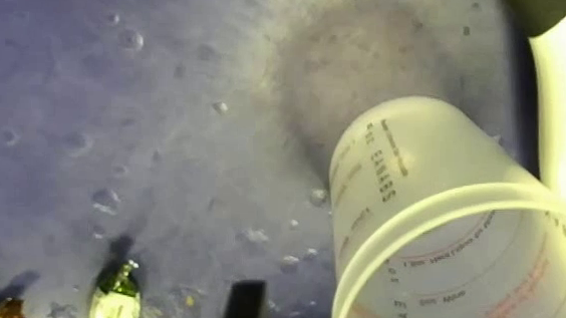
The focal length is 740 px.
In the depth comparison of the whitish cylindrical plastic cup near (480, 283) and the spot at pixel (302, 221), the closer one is the whitish cylindrical plastic cup near (480, 283).
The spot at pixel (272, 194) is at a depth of 308 millimeters.
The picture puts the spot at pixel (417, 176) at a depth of 216 millimeters.
